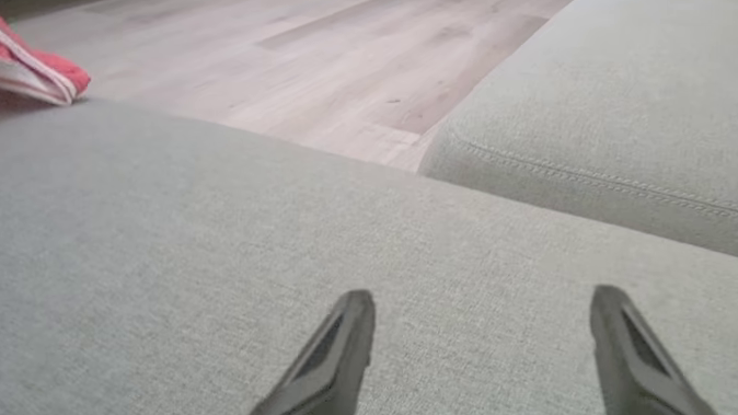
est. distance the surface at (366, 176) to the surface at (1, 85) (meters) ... 0.284
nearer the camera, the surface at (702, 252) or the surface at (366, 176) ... surface at (702, 252)
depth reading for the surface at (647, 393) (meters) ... 0.071
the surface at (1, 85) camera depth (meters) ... 0.452
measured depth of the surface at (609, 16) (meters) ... 0.740
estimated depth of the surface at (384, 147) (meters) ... 1.234
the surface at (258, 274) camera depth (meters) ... 0.259
